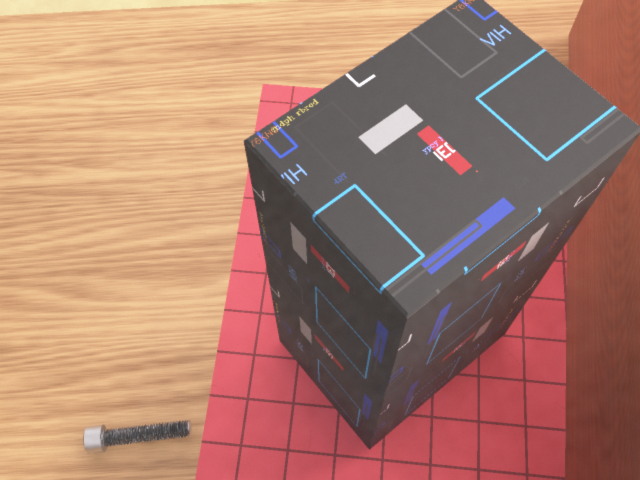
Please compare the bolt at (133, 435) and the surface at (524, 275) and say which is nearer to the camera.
surface at (524, 275)
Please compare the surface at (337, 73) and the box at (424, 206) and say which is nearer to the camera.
box at (424, 206)
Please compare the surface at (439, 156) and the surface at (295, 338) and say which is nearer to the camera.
surface at (439, 156)
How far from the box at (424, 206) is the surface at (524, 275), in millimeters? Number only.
81
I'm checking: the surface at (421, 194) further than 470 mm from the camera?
No.
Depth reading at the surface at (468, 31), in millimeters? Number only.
214
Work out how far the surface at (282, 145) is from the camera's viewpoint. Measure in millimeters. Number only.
196
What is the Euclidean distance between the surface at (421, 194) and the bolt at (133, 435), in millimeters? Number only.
201
